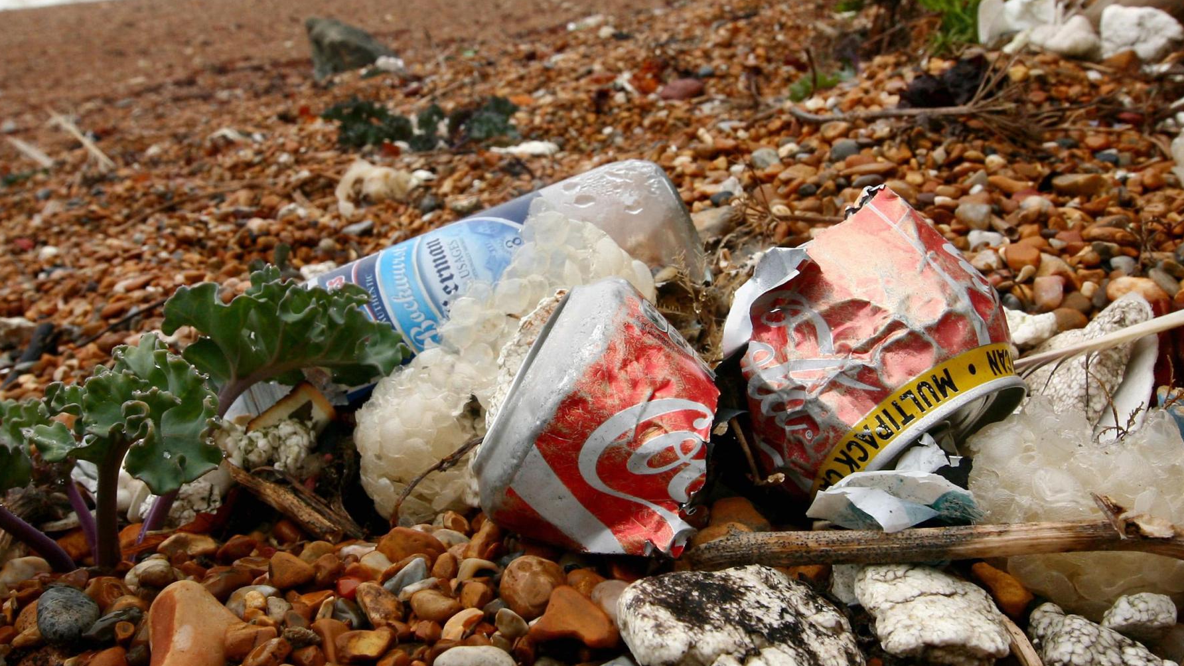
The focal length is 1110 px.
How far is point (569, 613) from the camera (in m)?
0.293
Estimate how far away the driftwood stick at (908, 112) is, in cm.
58.4
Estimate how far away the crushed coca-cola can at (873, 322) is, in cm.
32.5
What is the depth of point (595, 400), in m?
0.313
